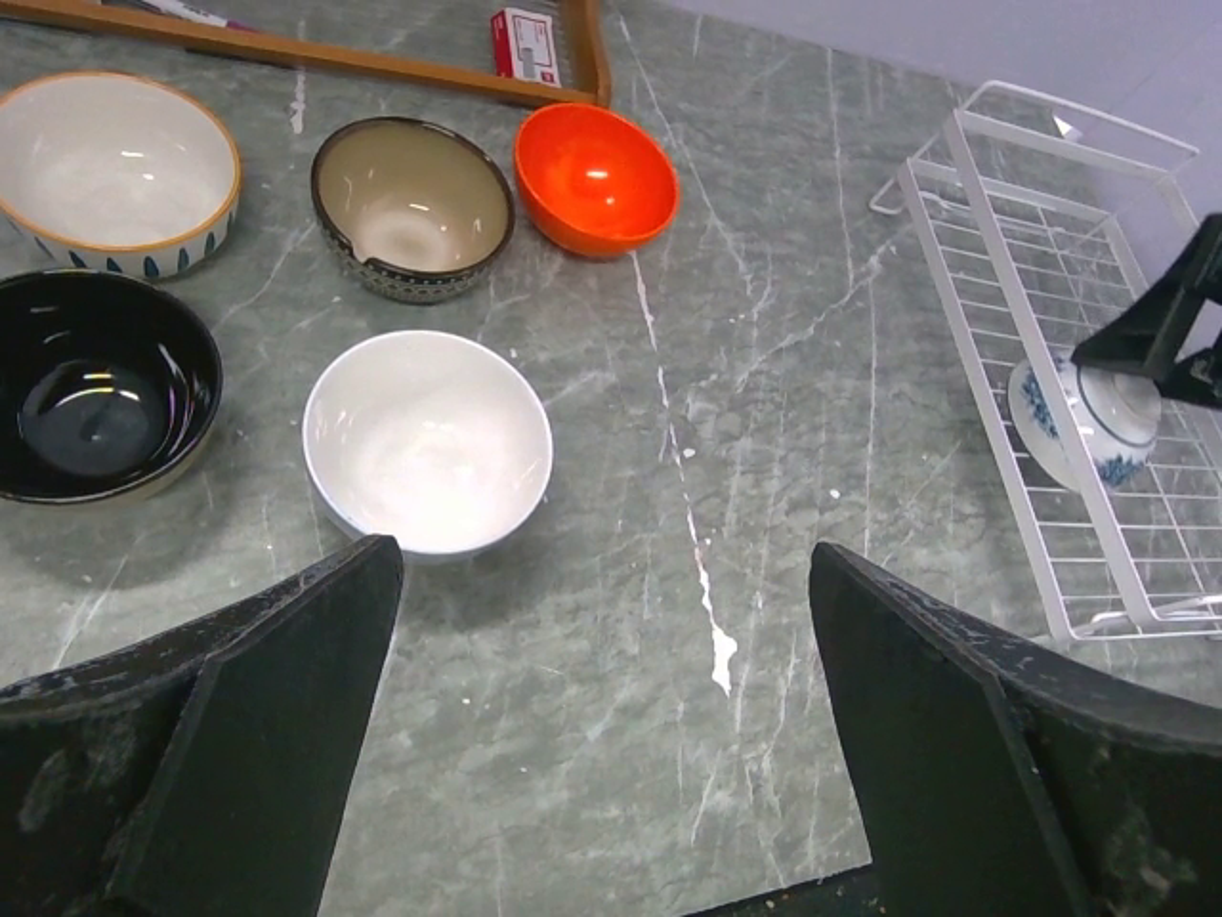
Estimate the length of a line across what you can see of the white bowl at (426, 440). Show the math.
True size ≈ 11.7 cm
Edge pixels: (302, 443), (552, 443)
Size in pixels = 552 − 302 = 250 px
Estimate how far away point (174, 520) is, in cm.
36.0
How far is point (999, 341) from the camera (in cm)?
65.3
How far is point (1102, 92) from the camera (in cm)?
85.2
